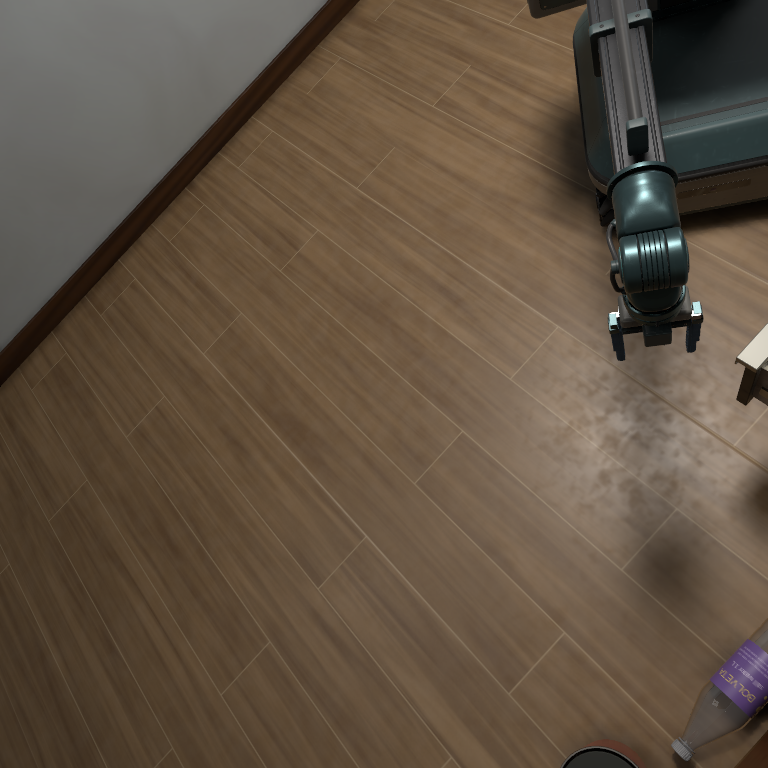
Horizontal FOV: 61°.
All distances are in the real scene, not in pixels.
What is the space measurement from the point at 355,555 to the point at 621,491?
60.3cm

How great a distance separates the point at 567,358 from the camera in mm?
1484

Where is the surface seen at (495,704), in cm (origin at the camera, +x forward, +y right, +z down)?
(128.4, 21.9, 63.1)

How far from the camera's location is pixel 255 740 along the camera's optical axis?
4.710ft

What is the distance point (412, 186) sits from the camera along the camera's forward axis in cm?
183.5

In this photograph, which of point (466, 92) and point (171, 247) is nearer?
point (466, 92)

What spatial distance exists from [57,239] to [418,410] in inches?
51.02

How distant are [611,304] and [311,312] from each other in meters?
0.79

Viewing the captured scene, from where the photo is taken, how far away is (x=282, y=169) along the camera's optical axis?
80.98 inches

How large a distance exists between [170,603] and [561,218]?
1.37 metres

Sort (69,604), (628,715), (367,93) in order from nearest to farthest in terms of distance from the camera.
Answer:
(628,715), (69,604), (367,93)

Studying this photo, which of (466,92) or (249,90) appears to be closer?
(466,92)

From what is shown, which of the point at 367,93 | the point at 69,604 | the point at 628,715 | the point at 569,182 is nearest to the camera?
the point at 628,715

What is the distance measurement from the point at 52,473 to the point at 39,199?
813 millimetres

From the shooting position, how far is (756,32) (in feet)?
4.29

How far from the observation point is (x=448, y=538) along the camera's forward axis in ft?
4.72

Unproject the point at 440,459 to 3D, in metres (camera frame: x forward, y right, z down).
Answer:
(1.511, 0.131, 0.175)

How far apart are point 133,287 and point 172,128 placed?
51.8cm

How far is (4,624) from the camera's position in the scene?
1.81 metres

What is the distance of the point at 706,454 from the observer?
1.30m

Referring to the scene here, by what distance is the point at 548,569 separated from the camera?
4.387 ft

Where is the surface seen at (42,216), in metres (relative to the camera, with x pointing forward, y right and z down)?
(1.959, -1.026, -0.503)

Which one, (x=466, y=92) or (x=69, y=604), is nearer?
(x=69, y=604)
